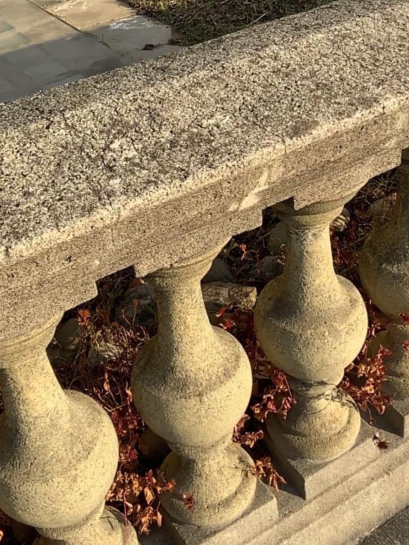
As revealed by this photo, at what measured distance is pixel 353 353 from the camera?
1.36m

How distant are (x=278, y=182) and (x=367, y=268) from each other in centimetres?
55

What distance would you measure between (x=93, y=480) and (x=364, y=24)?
2.55 feet

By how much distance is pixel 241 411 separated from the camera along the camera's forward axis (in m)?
1.25

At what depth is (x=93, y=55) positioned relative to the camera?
3375 mm

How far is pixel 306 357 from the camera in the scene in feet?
4.21

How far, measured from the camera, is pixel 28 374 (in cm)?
103

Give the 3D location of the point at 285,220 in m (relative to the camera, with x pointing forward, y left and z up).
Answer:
(1.17, -0.13, 0.08)

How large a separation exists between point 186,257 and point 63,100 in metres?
0.27

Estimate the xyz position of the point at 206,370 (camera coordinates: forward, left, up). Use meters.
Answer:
(1.16, 0.00, -0.16)

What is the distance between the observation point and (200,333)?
1.16 meters

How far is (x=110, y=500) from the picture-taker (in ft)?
4.30

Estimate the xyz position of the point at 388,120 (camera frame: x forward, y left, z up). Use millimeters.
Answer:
(930, -238, 196)

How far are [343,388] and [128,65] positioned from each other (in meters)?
0.76

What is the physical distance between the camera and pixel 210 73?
94 cm

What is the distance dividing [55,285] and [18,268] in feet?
0.32

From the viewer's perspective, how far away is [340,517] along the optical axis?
1.50 metres

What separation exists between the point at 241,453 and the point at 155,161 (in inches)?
30.0
